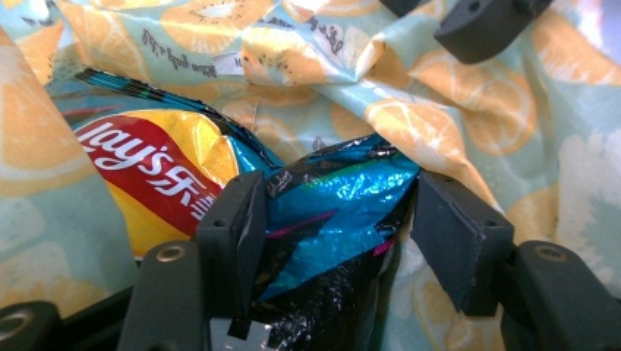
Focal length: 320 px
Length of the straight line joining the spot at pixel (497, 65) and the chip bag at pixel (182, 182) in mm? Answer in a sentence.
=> My estimate is 112 millimetres.
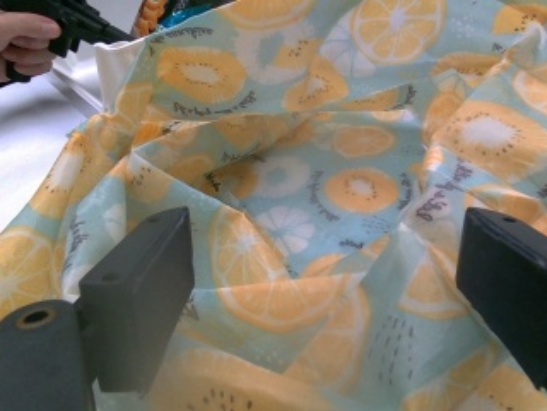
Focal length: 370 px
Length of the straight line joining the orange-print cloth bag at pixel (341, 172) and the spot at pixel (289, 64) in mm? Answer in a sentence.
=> My estimate is 79 millimetres.
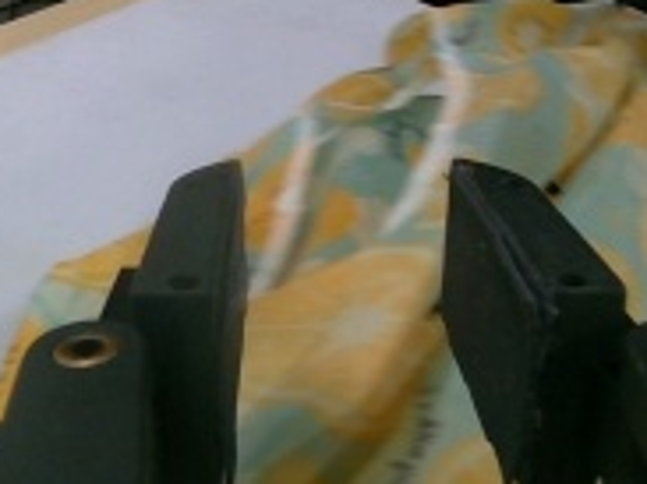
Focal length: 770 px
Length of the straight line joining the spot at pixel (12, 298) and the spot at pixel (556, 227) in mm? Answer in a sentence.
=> My estimate is 269 millimetres.
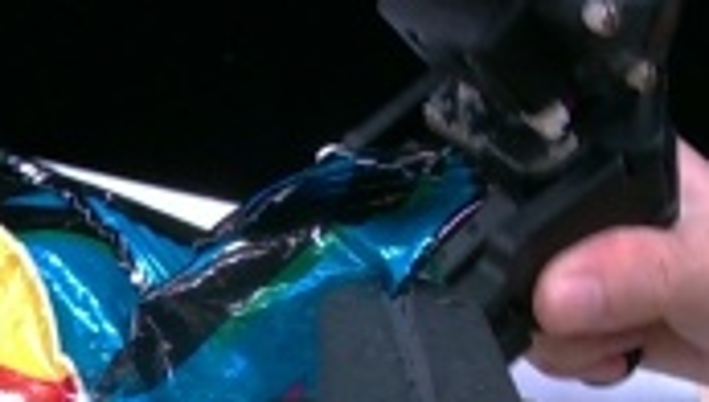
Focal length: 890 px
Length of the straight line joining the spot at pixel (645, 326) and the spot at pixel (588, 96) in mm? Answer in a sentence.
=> My estimate is 69 millimetres.
